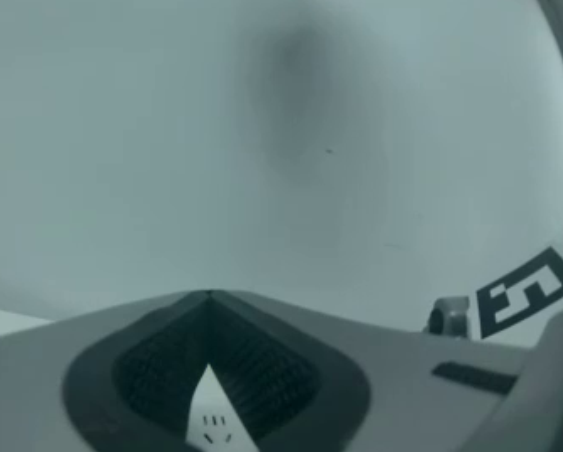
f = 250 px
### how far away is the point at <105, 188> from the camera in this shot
19.0 cm.

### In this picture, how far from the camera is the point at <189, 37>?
17.9 cm.

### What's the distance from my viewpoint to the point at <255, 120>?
23.1 cm.

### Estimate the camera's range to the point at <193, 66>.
18.9 cm.

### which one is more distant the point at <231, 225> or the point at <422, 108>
The point at <422, 108>.

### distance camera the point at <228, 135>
22.4 cm.

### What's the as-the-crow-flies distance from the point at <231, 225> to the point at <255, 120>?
10.7 cm.

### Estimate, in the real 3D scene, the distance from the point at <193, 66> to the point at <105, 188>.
14.0 cm.

